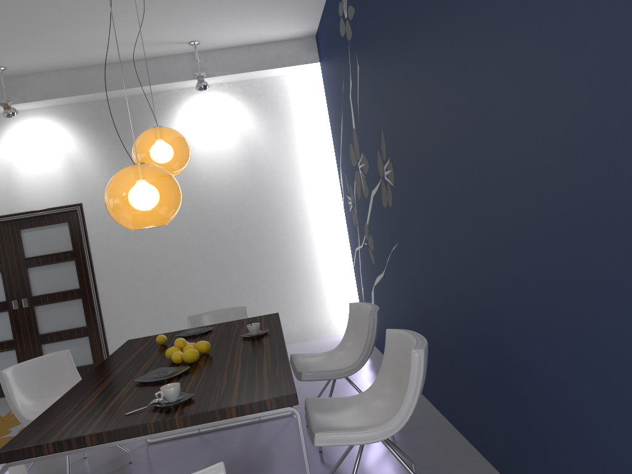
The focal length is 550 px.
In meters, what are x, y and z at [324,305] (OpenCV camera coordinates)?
(0.11, 0.83, 6.64)

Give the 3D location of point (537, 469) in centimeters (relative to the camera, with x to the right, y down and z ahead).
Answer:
(95, 99, 234)

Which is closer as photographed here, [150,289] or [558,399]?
[558,399]

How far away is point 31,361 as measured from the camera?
3.75m

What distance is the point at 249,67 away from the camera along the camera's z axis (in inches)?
244

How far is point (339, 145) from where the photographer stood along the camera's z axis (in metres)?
5.94

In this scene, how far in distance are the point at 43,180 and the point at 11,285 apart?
1259mm

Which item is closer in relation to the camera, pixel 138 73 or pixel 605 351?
pixel 605 351

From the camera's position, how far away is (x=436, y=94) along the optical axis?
279 centimetres

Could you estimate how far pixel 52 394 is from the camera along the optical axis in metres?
3.75

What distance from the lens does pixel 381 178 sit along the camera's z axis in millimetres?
4269

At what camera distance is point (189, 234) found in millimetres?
6459

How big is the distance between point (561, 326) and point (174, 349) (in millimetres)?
2003

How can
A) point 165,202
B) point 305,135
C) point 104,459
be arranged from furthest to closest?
1. point 305,135
2. point 104,459
3. point 165,202

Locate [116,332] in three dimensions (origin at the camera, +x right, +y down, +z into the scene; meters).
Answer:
(-2.33, 1.12, 6.39)

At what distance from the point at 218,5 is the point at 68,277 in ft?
11.6

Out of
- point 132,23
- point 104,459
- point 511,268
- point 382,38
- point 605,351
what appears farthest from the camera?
point 132,23

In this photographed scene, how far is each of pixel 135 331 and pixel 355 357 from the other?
3.70m

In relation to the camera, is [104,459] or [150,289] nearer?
[104,459]

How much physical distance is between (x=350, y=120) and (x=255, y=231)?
2.05 metres

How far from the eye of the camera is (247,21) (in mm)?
5484

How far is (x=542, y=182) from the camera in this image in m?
1.91

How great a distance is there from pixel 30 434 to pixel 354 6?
3.55 meters
